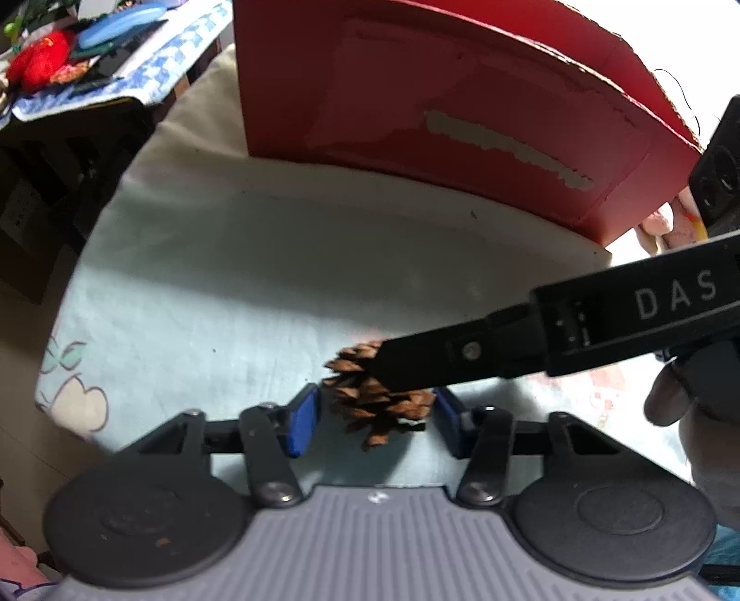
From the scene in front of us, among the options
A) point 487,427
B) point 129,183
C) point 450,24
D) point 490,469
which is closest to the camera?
point 490,469

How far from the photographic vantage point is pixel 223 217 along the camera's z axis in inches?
7.67

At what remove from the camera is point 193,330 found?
0.169 meters

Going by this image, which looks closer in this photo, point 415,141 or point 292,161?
point 415,141

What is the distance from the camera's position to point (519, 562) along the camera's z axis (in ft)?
0.127

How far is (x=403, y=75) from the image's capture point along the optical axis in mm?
143

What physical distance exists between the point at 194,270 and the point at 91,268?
8.3cm

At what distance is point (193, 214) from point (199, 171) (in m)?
0.038

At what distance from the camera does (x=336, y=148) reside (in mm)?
200

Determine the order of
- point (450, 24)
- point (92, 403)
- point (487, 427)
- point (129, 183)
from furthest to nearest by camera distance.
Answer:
point (129, 183) → point (92, 403) → point (450, 24) → point (487, 427)

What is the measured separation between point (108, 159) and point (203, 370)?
78.1 cm

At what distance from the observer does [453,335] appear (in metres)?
0.106

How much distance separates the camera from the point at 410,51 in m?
0.129

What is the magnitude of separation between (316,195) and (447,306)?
0.353ft

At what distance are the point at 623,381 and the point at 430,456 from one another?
163 millimetres

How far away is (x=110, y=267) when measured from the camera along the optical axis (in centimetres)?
17.0

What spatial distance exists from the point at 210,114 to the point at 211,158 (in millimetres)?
56

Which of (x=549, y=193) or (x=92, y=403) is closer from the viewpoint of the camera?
(x=92, y=403)

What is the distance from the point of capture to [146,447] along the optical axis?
0.224 ft

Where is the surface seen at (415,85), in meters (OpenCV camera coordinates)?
(0.018, -0.113, 0.148)

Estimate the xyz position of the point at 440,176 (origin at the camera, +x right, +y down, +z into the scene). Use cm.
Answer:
(4.0, -8.6, 21.3)

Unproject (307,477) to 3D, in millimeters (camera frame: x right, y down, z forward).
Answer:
(-36, 86, 155)

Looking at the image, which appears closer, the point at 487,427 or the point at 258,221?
the point at 487,427
